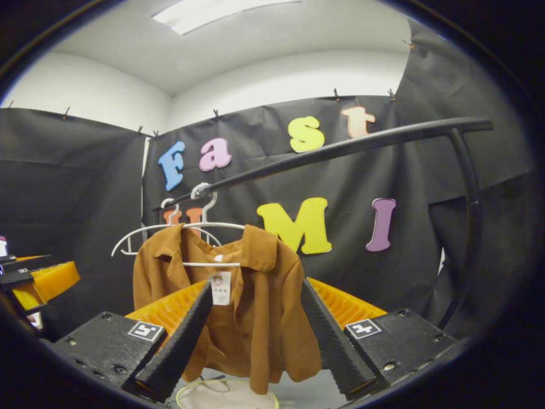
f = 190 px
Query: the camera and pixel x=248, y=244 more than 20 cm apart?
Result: yes
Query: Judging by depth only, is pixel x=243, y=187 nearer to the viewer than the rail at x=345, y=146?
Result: no
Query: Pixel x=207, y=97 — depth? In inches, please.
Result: 63.8 in
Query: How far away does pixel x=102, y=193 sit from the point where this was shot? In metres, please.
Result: 0.772 m
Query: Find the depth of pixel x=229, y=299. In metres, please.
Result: 0.325 m
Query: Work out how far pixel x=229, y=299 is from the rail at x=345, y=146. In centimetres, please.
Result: 35.6 cm
